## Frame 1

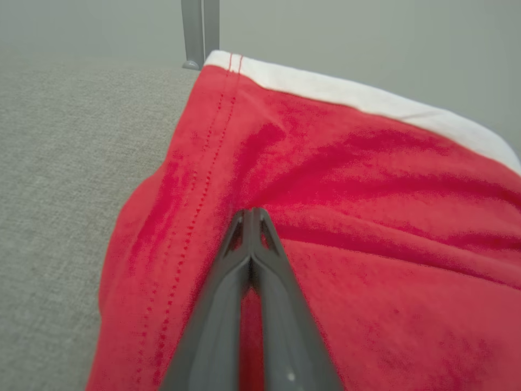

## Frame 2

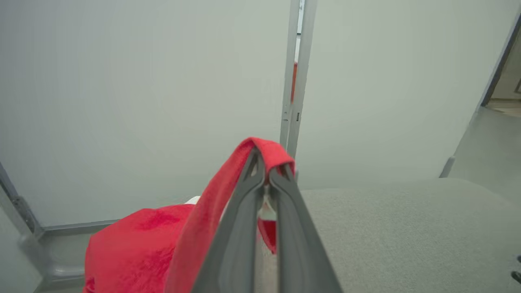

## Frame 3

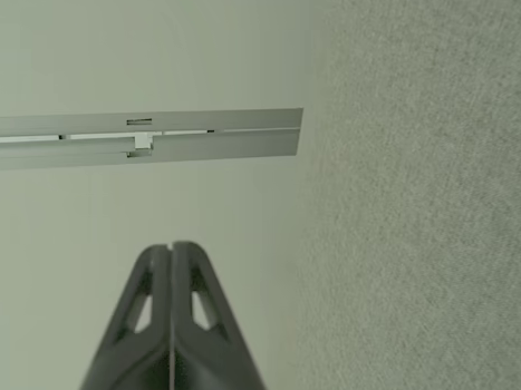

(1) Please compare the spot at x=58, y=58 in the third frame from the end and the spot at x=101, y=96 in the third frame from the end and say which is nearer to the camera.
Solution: the spot at x=101, y=96 in the third frame from the end
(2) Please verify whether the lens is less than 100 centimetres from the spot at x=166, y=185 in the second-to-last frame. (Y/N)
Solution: Y
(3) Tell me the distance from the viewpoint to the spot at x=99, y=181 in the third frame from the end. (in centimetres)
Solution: approx. 13.8 centimetres
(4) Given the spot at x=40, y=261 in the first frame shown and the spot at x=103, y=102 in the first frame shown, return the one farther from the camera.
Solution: the spot at x=103, y=102 in the first frame shown
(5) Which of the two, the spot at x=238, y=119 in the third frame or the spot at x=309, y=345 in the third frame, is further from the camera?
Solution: the spot at x=238, y=119 in the third frame
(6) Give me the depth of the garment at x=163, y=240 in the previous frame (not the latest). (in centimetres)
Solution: approx. 35.0 centimetres
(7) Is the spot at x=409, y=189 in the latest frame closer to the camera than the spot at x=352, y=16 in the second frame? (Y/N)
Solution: Y
